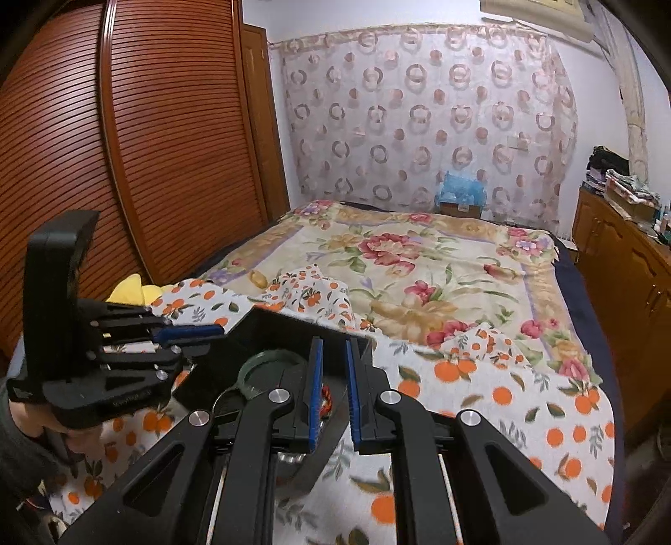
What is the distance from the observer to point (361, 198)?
207.7 cm

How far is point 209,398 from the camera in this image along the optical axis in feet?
0.686

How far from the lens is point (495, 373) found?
0.209m

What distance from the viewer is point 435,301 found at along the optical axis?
2.374 feet

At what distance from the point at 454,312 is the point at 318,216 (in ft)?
2.890

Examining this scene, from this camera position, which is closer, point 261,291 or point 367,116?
point 261,291

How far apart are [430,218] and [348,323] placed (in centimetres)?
89.0

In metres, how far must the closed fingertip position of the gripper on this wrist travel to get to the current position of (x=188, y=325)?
0.127

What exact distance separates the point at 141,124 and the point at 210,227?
0.558 m

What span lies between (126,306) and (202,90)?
3.618 feet

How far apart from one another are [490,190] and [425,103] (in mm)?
786

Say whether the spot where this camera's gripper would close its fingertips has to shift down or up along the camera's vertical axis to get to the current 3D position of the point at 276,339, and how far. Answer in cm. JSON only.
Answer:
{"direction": "down", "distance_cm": 2.3}

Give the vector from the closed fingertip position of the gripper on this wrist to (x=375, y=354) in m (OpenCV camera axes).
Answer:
(0.042, 0.037, 0.129)

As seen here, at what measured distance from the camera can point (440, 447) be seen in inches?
2.47

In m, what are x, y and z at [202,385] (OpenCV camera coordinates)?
(-0.120, 0.094, 0.201)

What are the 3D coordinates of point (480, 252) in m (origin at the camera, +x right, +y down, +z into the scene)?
(0.602, -0.125, 0.941)

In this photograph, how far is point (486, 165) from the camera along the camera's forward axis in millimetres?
1484

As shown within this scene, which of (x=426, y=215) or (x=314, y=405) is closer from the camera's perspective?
(x=314, y=405)

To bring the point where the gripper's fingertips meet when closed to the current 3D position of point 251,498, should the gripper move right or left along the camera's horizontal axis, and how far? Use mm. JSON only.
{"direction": "left", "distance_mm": 20}

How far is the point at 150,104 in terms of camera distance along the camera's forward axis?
0.587 metres

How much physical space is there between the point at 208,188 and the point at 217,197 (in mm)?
65

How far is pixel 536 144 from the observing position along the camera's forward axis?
117.5 cm

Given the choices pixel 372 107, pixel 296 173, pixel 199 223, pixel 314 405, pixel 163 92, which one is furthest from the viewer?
pixel 296 173

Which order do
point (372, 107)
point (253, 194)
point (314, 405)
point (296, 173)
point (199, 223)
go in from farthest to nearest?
point (296, 173) > point (372, 107) > point (253, 194) > point (199, 223) > point (314, 405)

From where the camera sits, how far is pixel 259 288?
0.844 m

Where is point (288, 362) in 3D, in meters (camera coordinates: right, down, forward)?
(-0.049, 0.084, 0.261)

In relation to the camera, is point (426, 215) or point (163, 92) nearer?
point (163, 92)
